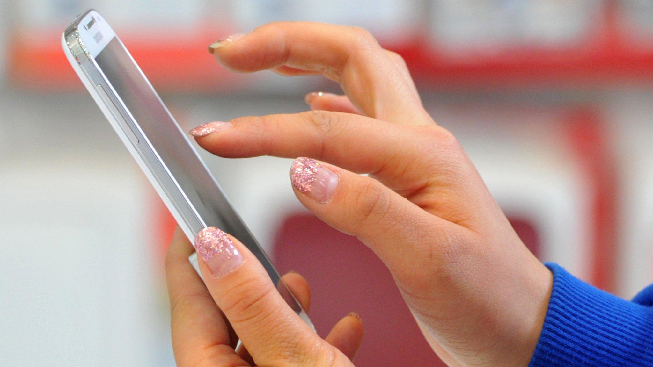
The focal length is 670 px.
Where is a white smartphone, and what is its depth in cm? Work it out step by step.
Position in the image: (155, 138)
Edges: (72, 23), (309, 323)
Apparent span = sqrt((309 - 72)**2 + (323 - 23)**2) = 382 px
True span ~ 12.0 cm
Distance from the camera = focal length * true span / apparent span = 670 * 12.0 / 382 = 21.0 cm
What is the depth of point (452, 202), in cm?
21.6
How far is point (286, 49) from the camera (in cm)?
27.8
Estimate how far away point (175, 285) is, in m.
0.236
